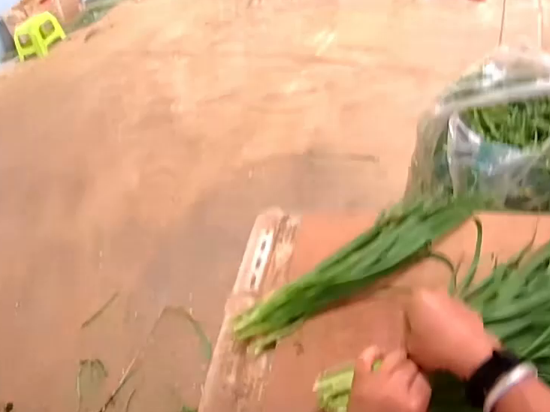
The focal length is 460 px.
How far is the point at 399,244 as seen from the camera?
2.059 feet

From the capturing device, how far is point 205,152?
153.4cm

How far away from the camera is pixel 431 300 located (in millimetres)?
403

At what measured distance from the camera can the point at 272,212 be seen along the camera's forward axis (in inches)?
29.76

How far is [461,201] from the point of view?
26.59 inches

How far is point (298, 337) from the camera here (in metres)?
0.586

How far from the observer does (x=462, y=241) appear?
622mm

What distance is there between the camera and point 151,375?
0.979m
